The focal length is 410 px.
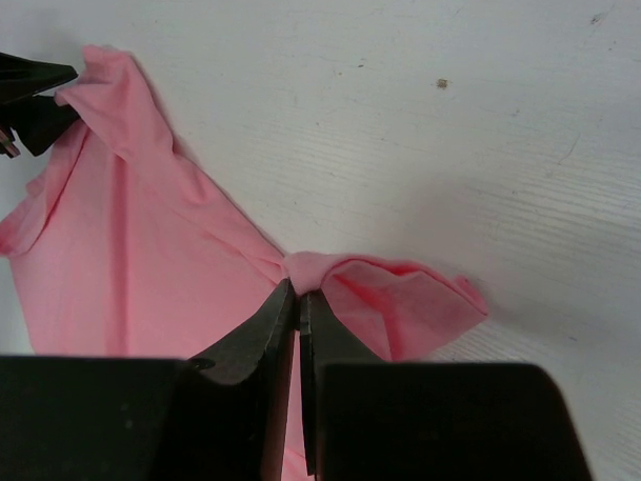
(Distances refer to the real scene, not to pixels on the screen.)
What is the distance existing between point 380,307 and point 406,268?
2.4cm

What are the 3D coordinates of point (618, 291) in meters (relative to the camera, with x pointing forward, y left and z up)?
(0.185, -0.134, -0.023)

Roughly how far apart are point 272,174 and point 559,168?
7.09 inches

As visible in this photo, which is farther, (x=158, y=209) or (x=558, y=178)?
(x=158, y=209)

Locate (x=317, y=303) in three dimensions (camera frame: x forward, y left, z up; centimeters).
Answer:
(11.7, 0.1, -1.8)

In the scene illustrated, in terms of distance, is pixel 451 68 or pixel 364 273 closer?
pixel 364 273

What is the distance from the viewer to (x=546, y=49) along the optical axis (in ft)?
0.66

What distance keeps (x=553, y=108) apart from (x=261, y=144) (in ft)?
0.62

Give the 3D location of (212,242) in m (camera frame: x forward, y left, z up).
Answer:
(0.330, 0.087, -0.002)

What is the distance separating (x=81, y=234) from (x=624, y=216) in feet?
1.55

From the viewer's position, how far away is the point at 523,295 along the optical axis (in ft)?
0.68

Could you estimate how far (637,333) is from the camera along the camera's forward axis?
180mm

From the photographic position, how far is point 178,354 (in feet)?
1.15

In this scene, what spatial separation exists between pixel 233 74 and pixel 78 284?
0.959 ft

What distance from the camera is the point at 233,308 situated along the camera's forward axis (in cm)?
31.6

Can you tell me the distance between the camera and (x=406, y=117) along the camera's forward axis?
9.53 inches

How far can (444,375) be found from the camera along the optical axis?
3.3 centimetres

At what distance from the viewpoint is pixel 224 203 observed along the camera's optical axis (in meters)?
0.32

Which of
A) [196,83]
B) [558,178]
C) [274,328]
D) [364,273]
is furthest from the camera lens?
[196,83]

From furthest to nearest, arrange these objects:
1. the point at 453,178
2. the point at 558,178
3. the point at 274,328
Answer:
the point at 453,178 > the point at 558,178 > the point at 274,328

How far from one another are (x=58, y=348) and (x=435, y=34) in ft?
1.63

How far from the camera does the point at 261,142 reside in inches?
11.95

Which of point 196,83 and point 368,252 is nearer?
point 368,252
